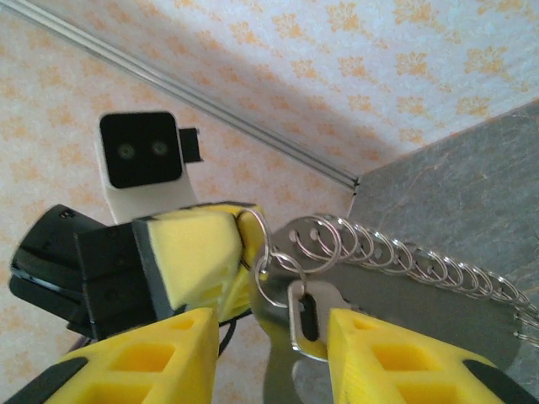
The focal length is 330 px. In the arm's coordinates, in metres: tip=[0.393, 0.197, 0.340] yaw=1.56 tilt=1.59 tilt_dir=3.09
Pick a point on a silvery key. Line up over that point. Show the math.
Silvery key: at (307, 319)
Going straight down, the gripper lands at: (301, 334)
Gap right in the picture ≈ -0.002 m
Gap up in the picture ≈ 0.010 m
Picture right, in the arm's axes = (cos(yaw), sin(yaw)) = (cos(1.56), sin(1.56)) = (0.011, 1.000)
Picture up, in the arm's axes = (-sin(yaw), cos(yaw)) = (-1.000, 0.011)
Move = gap right × picture right + gap up × picture up = -0.002 × (0.011, 1.000) + 0.010 × (-1.000, 0.011) = (-0.010, -0.002) m
Goal = tip + move = (0.393, 0.197) + (-0.010, -0.002) = (0.383, 0.195) m
Distance to move = √((-0.010)² + (-0.002)²) = 0.010 m
Lined up to begin with (within 0.02 m)? 0.010 < 0.02, so yes
